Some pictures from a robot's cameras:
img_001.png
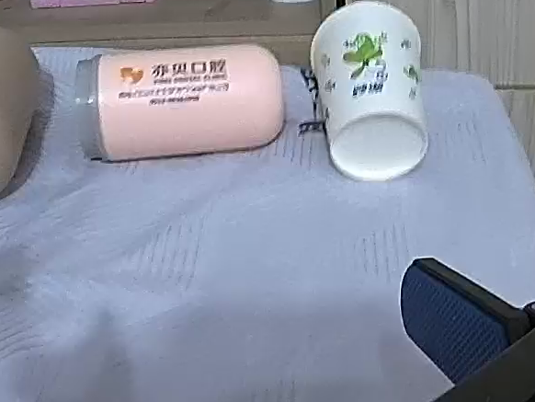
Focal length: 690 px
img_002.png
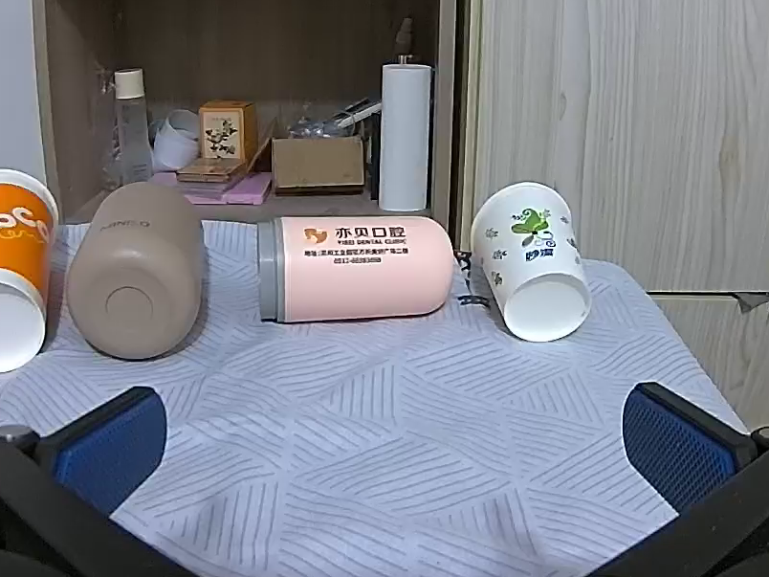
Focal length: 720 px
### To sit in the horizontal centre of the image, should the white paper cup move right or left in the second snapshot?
left

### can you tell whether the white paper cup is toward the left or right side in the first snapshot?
right

